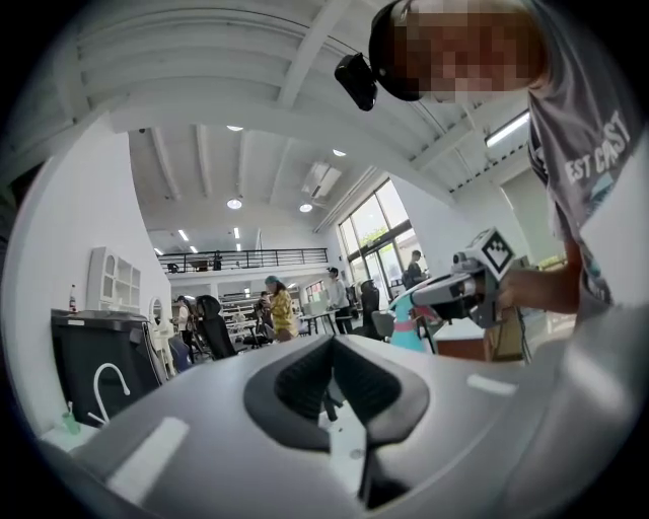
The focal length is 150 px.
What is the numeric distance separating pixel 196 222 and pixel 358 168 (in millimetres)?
6845

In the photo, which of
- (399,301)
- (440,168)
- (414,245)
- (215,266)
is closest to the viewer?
(399,301)

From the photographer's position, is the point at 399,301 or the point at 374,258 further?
the point at 374,258

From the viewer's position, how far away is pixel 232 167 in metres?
4.60

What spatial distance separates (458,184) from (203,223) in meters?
8.75

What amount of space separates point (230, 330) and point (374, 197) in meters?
7.76

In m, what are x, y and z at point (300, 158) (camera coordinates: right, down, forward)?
(-0.967, -3.579, 4.747)

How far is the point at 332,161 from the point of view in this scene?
16.700 feet

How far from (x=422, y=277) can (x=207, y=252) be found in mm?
7165

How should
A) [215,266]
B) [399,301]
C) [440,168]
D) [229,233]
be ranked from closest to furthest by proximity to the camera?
[399,301], [440,168], [215,266], [229,233]

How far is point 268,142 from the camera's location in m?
4.00

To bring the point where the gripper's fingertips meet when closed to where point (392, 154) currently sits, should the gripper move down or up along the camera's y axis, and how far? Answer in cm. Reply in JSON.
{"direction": "up", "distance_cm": 141.9}

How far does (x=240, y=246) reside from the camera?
27.000ft

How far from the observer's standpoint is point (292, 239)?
23.791ft

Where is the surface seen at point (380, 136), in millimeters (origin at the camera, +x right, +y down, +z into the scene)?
(618, -1465, 1458)

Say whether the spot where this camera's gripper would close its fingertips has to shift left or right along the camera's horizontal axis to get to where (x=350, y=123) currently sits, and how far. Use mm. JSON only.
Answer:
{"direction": "right", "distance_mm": 218}

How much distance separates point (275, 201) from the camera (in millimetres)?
6551

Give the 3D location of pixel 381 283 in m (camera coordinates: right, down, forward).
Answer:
(2.008, 0.863, 5.530)

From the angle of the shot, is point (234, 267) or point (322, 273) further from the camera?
point (322, 273)

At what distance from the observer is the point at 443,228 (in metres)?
3.27

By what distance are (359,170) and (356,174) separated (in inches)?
7.30

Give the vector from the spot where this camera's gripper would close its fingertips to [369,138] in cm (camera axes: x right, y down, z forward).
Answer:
(44.7, -140.2, 128.3)

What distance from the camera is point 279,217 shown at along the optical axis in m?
7.08

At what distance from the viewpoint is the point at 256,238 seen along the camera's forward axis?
7680mm

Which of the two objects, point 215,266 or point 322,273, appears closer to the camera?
point 215,266

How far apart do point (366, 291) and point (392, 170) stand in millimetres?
1650

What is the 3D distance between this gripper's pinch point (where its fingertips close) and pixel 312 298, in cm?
837.7
